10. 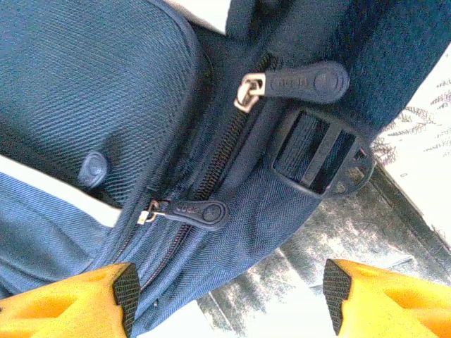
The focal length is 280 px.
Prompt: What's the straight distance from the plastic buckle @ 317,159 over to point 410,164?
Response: approximately 0.059 m

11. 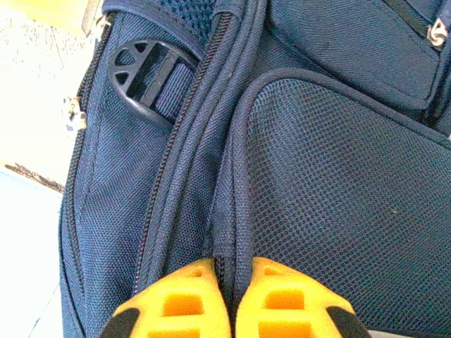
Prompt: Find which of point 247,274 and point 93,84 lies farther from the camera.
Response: point 93,84

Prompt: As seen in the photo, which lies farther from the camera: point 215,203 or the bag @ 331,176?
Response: the bag @ 331,176

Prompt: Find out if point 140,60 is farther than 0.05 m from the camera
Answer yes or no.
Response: yes

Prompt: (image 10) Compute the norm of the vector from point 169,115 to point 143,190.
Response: approximately 0.035 m

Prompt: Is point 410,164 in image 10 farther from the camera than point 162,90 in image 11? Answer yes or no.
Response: yes

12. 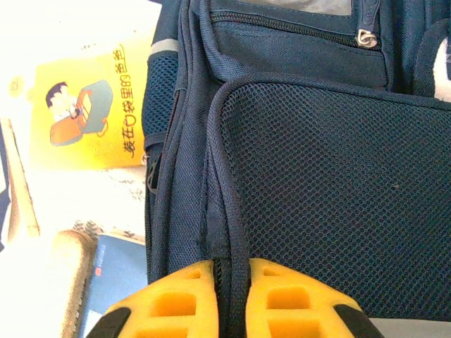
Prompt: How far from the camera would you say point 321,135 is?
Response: approximately 0.137 m

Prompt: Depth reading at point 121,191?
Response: approximately 0.300 m

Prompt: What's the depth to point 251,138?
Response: approximately 0.122 m

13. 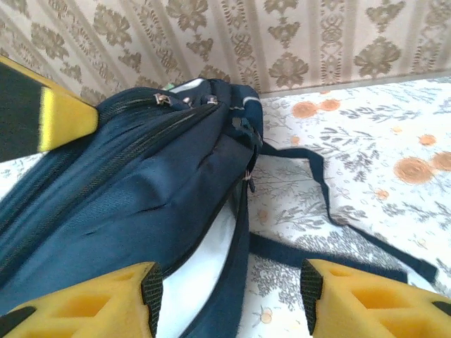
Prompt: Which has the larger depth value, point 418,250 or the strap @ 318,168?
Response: the strap @ 318,168

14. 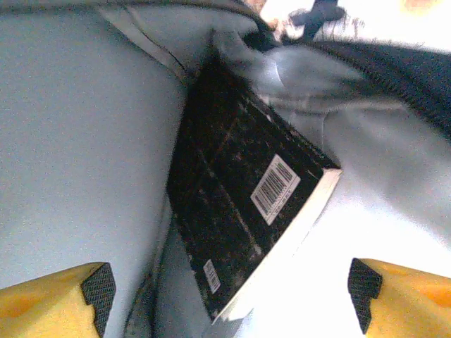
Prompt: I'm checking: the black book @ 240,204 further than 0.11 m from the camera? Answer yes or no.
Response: yes

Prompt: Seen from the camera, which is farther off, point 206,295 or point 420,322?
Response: point 206,295

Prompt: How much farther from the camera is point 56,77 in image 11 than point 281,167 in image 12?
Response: 0.029 m

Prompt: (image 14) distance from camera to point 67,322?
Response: approximately 0.066 m

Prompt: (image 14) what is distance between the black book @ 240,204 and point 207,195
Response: approximately 0.047 m

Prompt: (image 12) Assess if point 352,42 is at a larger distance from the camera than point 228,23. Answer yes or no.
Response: yes

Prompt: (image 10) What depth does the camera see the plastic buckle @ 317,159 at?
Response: approximately 0.112 m

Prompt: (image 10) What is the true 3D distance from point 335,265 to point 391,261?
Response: approximately 0.083 m

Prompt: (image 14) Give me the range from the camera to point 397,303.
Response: approximately 0.069 m

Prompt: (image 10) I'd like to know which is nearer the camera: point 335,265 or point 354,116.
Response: point 335,265

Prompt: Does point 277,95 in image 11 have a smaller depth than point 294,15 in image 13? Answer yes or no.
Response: yes

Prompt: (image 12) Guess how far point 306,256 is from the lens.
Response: approximately 0.116 m

